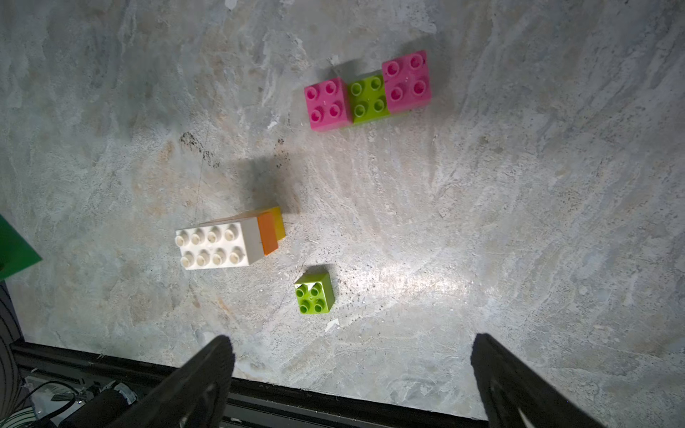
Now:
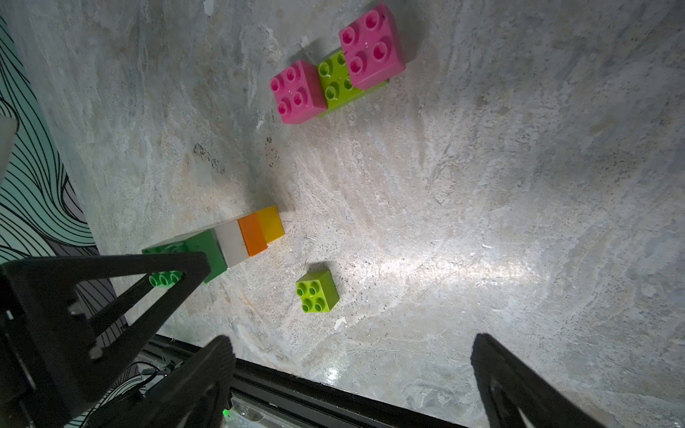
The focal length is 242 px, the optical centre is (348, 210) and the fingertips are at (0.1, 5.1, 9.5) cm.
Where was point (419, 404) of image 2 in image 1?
[402, 398]
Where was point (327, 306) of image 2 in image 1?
[327, 307]
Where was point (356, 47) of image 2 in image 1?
[397, 79]
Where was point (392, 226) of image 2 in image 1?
[397, 234]
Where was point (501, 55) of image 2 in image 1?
[501, 109]
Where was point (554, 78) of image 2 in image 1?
[536, 133]
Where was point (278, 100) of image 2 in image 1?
[310, 107]
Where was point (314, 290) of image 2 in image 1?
[316, 291]
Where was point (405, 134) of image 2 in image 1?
[419, 156]
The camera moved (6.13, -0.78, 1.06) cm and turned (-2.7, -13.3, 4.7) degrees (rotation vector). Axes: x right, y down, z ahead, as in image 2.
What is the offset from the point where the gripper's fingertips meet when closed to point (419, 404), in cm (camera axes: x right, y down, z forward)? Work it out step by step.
In image 1: (402, 398)
Lens distortion: small
Corrected for the turn = (402, 398) rotated by (2.7, 13.3, -4.7) degrees = (478, 389)
Shift in x = 478 - 419 = 59 px
Pixels from centre = 478 - 348 = 130 px
Depth = (focal length * move right - pixels from centre * move ahead) / shift = (242 * 6.13 - 130 * 1.06) / 59 = (1483.46 - 137.8) / 59 = 1345.66 / 59 = 22.8 cm
Right of the camera: about 6.7 cm
Down from the camera: about 17.1 cm
Offset = (right, down, depth) - fingertips = (6.7, 17.1, 22.8) - (0.1, 5.1, 9.5) = (6.6, 12.0, 13.3) cm
Would closing now pinch that exact spot? no
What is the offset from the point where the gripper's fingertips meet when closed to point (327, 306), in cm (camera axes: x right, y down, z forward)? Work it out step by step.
In image 1: (327, 307)
Lens distortion: small
Corrected for the turn = (327, 307) rotated by (2.7, 13.3, -4.7) degrees = (391, 294)
Shift in x = 391 - 327 = 64 px
Pixels from centre = 391 - 348 = 43 px
Depth = (focal length * move right - pixels from centre * move ahead) / shift = (242 * 6.13 - 43 * 1.06) / 64 = (1483.46 - 45.58) / 64 = 1437.88 / 64 = 22.5 cm
Right of the camera: about -1.9 cm
Down from the camera: about 8.4 cm
Offset = (right, down, depth) - fingertips = (-1.9, 8.4, 22.5) - (0.1, 5.1, 9.5) = (-2.0, 3.3, 13.0) cm
Would closing now pinch that exact spot? no
